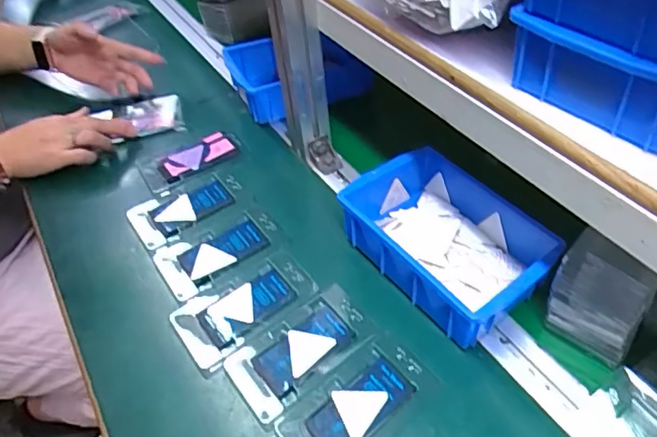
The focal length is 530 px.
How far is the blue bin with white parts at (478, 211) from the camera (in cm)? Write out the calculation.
Edges: (377, 167), (521, 301)
Real size ≈ 20.4 cm
Size in pixels = sqrt((521 - 377)^2 + (301 - 167)^2) = 197 px
Distance from the camera = focal length * real size / size in pixels = 530 * 20.4 / 197 = 54.9 cm
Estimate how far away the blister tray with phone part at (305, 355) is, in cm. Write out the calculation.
Edges: (242, 397), (353, 304)
Real size ≈ 13.3 cm
Size in pixels = sqrt((353 - 242)^2 + (397 - 304)^2) = 145 px
Distance from the camera = focal length * real size / size in pixels = 530 * 13.3 / 145 = 48.6 cm
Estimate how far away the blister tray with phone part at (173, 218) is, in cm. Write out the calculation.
Edges: (136, 234), (225, 184)
Real size ≈ 12.0 cm
Size in pixels = sqrt((225 - 136)^2 + (234 - 184)^2) = 102 px
Distance from the camera = focal length * real size / size in pixels = 530 * 12.0 / 102 = 62.4 cm
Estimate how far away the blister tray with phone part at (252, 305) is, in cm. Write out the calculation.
Edges: (184, 348), (294, 263)
Real size ≈ 13.7 cm
Size in pixels = sqrt((294 - 184)^2 + (348 - 263)^2) = 139 px
Distance from the camera = focal length * real size / size in pixels = 530 * 13.7 / 139 = 52.2 cm
